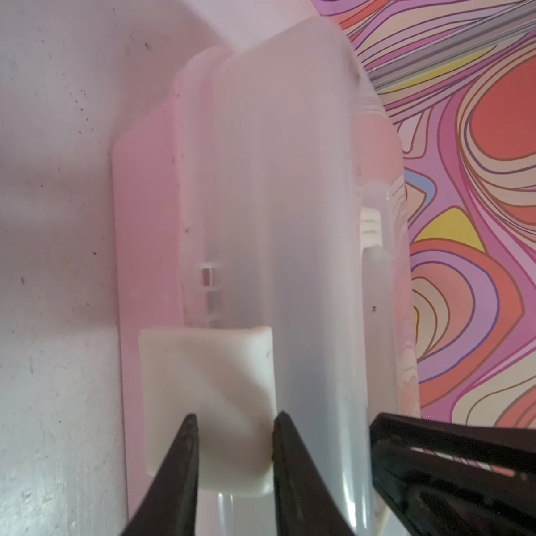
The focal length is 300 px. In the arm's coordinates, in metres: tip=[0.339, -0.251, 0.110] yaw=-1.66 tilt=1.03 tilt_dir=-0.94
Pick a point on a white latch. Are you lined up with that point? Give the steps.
White latch: at (209, 371)
Spot straight below the gripper: (231, 436)
Error right in the picture: about -0.007 m
Error up in the picture: about 0.019 m
Picture right, in the arm's axes = (cos(yaw), sin(yaw)) = (cos(-1.66), sin(-1.66)) = (-0.089, -0.996)
Picture up, in the arm's axes = (-sin(yaw), cos(yaw)) = (0.996, -0.089)
Move = error right * picture right + error up * picture up = -0.007 * (-0.089, -0.996) + 0.019 * (0.996, -0.089) = (0.020, 0.005) m
Goal = tip + move = (0.339, -0.251) + (0.020, 0.005) = (0.359, -0.246) m
Length of the move = sqrt(0.020^2 + 0.005^2) = 0.021 m
Lined up (within 0.02 m)? 0.021 >= 0.02, so no
